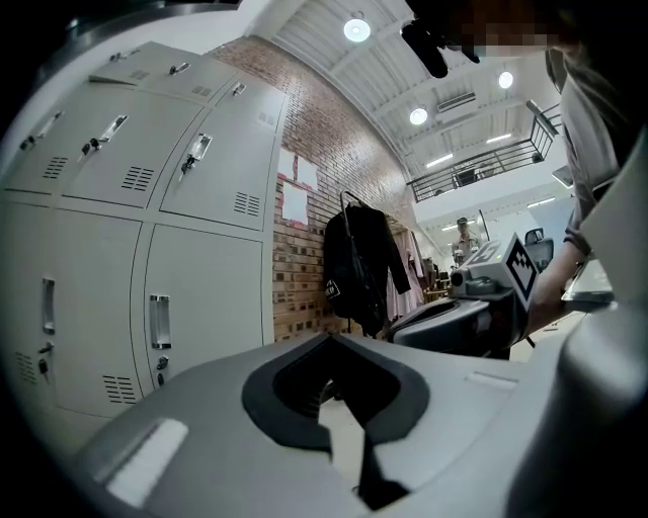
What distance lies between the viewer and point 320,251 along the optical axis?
113.9 cm

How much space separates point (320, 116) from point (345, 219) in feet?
6.233

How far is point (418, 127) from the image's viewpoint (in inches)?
161.06

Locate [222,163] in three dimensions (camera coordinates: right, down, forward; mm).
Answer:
(-299, -273, 352)

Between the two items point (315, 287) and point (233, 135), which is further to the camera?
point (315, 287)

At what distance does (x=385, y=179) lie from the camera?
9.258ft

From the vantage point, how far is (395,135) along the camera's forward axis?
440.6 centimetres

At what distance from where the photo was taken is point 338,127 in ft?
6.573

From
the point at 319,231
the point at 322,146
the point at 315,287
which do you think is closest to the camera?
the point at 315,287

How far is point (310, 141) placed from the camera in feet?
4.662

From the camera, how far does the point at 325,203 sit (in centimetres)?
132.3

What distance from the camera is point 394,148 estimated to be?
4529 mm

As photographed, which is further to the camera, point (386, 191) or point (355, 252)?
point (386, 191)

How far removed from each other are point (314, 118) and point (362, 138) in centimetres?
155.8

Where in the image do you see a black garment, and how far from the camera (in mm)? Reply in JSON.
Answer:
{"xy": [373, 235], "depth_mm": 1016}

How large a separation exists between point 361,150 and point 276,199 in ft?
7.523

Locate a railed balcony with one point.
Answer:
[487, 167]

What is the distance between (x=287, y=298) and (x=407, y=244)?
123.3cm

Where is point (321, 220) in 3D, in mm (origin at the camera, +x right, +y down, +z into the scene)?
(-32, -307, 1229)
